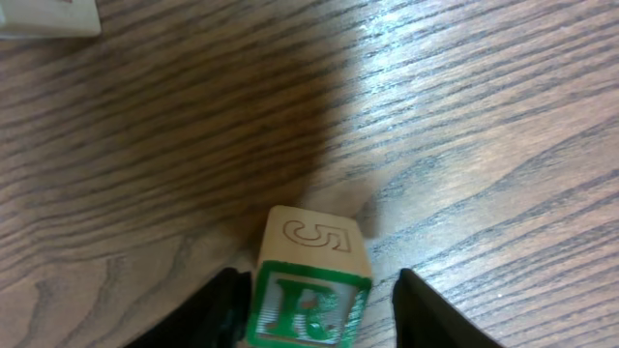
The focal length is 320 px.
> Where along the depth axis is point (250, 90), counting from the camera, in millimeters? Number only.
91
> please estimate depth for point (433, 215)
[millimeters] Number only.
107
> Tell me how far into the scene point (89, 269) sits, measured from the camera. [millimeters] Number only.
113
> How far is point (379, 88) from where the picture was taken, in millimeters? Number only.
91
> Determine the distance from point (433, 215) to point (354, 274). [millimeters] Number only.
42
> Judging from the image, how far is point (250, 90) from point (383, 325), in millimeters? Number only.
102
